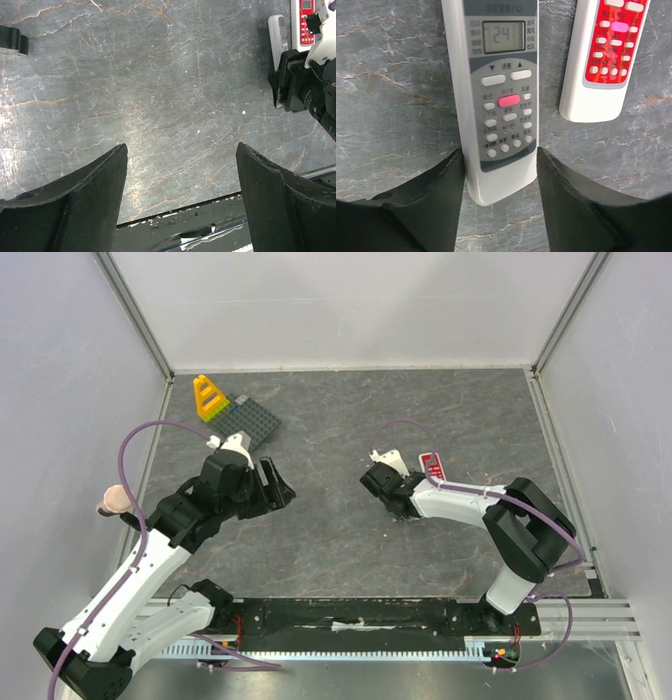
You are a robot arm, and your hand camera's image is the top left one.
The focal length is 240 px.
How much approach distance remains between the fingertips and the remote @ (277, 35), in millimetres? Close to 312 millimetres.
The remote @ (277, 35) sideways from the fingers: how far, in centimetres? That's 17.0 centimetres to the right.
